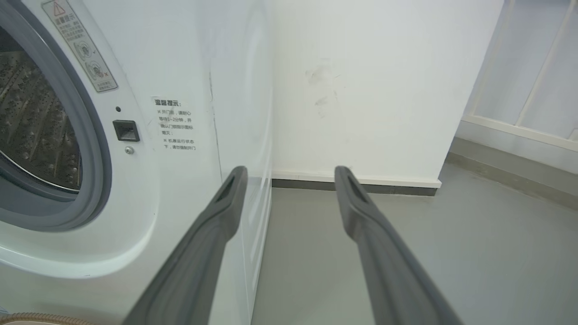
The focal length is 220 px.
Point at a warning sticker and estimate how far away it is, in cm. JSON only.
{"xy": [173, 112], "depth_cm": 19.7}
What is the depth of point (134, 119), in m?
0.223
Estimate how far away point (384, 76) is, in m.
0.748
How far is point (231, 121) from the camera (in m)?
0.257
